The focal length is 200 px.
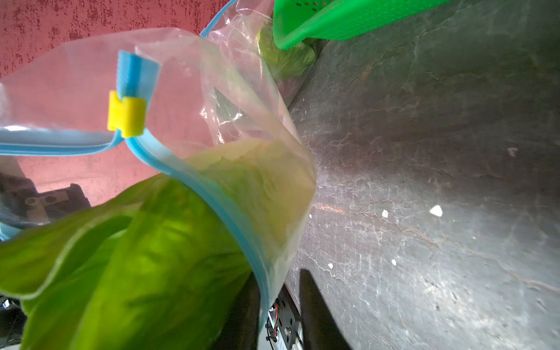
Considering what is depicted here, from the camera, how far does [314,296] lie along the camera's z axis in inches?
3.01

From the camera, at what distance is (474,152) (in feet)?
0.471

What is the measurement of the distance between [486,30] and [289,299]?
1.357 feet

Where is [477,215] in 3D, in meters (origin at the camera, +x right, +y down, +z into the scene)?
(0.144, 0.030, 0.140)

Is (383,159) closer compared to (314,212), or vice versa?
(383,159)

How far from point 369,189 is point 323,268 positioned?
139 mm

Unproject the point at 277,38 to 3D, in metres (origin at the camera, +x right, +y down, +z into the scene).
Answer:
(0.002, -0.170, 0.270)

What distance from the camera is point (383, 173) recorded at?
0.697 feet

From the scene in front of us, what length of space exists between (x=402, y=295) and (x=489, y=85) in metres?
0.175

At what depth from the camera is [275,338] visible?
402 millimetres

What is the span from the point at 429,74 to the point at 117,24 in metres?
0.657

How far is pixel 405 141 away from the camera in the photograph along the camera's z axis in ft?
0.633

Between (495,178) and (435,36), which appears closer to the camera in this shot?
(495,178)

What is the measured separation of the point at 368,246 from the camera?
22.4 cm

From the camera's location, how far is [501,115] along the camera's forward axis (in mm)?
132

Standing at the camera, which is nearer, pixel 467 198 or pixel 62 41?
pixel 467 198

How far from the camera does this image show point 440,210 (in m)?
0.161

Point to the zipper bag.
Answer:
(188, 75)
